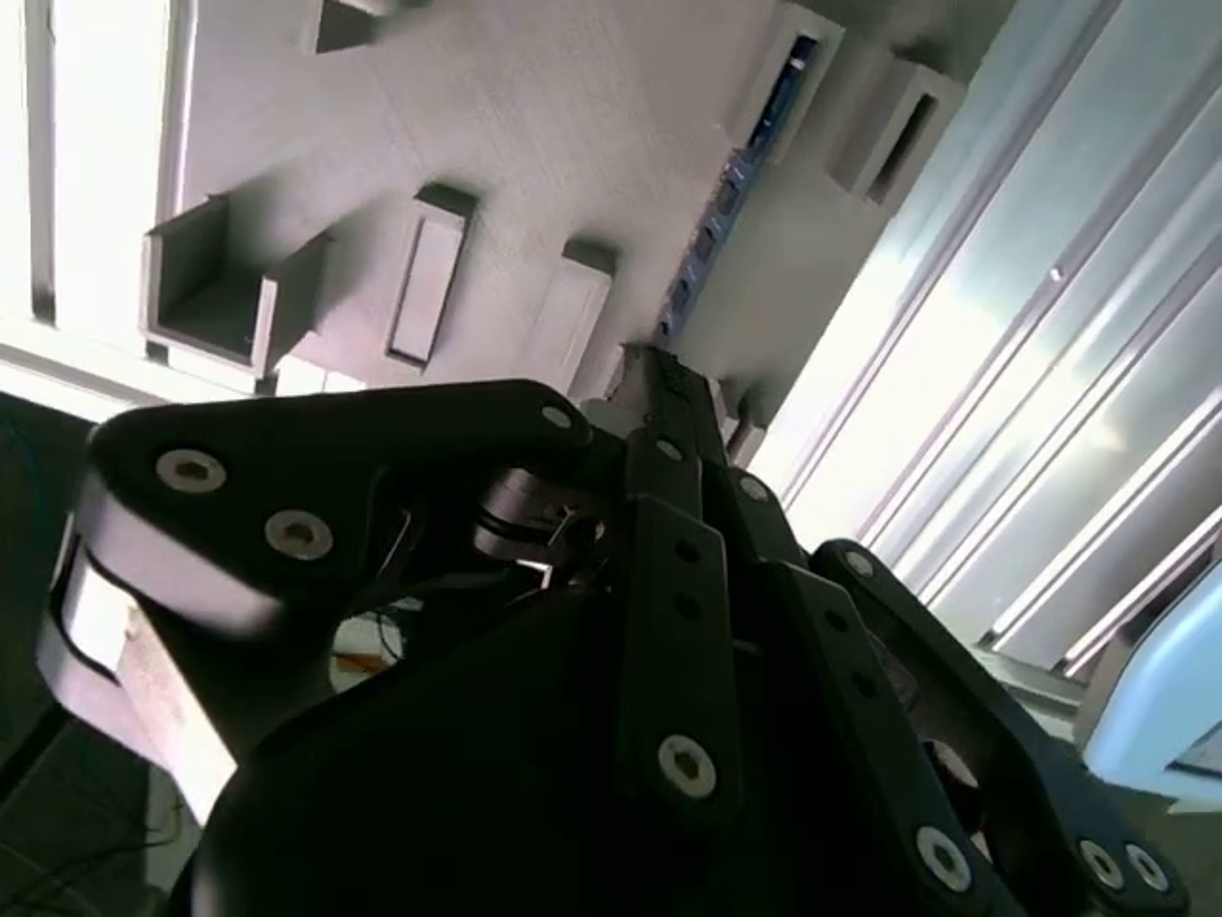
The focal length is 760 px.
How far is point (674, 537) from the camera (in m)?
0.099
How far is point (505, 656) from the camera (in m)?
0.078
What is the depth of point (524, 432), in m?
0.110
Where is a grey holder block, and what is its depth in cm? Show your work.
Position in the image: (214, 306)
Endpoints: (144, 253), (314, 312)
Apparent size = √((314 − 144)² + (312 − 253)²) = 180 px
Actual size ≈ 5.1 cm
Distance from the camera = focal length × actual size / apparent size = 760 × 5.1 / 180 = 21.5 cm
